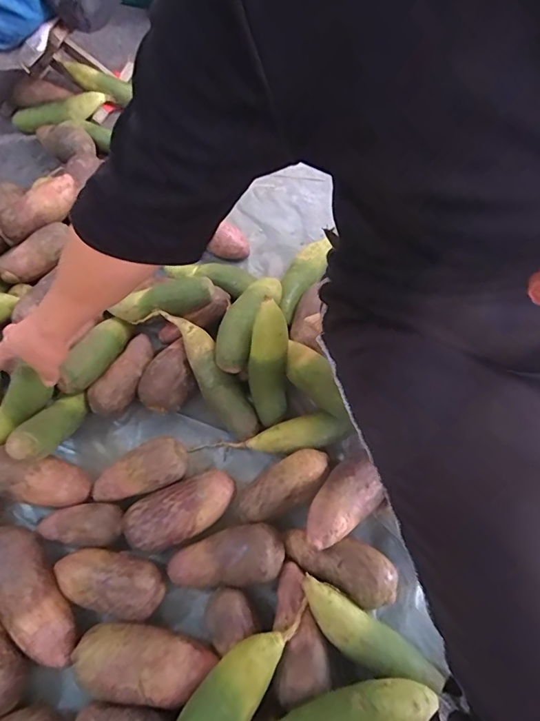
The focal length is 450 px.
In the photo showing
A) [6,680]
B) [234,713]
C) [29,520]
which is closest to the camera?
[234,713]

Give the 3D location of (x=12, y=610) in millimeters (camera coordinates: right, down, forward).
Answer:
(-301, 292, 520)

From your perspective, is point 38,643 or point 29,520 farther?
point 29,520

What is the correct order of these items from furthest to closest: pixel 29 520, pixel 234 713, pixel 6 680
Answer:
pixel 29 520 > pixel 6 680 > pixel 234 713

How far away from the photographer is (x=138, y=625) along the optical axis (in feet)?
1.720

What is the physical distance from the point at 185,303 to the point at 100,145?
1.769ft

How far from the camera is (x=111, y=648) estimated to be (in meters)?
0.501

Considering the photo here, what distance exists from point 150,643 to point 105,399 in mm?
322

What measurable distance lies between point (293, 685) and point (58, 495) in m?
0.376

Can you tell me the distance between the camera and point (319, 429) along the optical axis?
637mm

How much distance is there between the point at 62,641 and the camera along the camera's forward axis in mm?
524

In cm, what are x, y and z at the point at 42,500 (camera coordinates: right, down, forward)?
(-30.4, 18.6, 59.5)

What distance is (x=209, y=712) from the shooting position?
17.83 inches

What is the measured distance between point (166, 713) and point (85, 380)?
43.0 cm

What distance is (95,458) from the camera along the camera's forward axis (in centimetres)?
68.4

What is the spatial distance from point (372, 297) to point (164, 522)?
395mm

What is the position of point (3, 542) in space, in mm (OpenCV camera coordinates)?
(-341, 233, 571)

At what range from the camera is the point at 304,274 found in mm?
797

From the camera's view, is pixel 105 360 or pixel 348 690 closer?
pixel 348 690

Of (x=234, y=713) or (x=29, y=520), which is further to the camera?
(x=29, y=520)

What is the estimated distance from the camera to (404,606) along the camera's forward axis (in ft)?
1.892

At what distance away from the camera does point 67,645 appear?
52.4 centimetres

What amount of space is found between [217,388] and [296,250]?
365 millimetres
